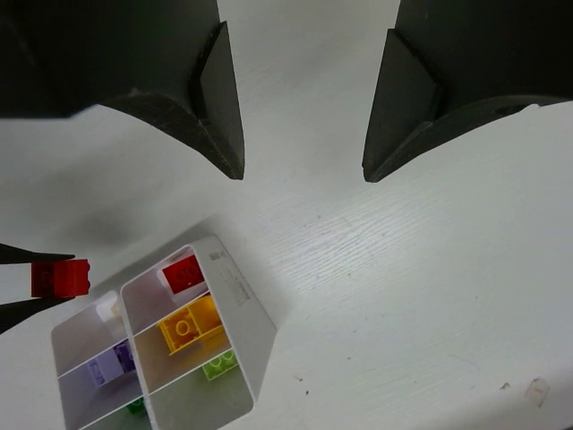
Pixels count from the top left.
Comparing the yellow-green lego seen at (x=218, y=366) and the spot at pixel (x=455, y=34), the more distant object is the yellow-green lego seen at (x=218, y=366).
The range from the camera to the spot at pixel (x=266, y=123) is 15.3 inches.
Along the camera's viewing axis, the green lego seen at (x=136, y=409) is 15.6 inches out.
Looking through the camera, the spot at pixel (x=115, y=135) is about 16.1 inches away.
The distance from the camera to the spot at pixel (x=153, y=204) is 16.3 inches.
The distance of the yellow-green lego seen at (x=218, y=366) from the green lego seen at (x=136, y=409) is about 4.6 inches.
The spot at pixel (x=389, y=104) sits 4.4 inches from the camera.
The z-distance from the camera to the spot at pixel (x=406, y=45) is 3.8 inches.
